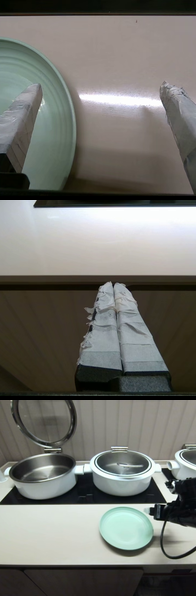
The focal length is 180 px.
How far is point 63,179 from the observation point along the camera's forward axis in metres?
0.165

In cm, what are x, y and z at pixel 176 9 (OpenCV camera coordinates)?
(8.1, -9.1, 18.5)

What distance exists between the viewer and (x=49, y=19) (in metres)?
0.205

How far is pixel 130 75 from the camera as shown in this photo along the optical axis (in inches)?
7.08

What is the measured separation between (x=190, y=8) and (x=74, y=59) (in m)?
0.130

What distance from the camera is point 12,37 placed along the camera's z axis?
0.686 ft

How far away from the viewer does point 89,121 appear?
17.7cm

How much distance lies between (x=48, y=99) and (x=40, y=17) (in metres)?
0.104

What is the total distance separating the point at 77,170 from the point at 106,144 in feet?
0.126

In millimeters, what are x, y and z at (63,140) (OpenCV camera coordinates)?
(-35, 42, 173)

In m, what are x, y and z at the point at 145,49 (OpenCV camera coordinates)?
(0.048, -0.049, 0.183)

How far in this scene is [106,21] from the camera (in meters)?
0.194

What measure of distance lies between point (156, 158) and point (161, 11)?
149mm

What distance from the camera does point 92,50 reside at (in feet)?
0.625

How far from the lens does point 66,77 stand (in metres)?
0.189

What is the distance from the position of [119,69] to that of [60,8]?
10.3cm

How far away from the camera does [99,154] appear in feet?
0.560

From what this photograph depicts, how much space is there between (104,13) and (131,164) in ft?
0.531
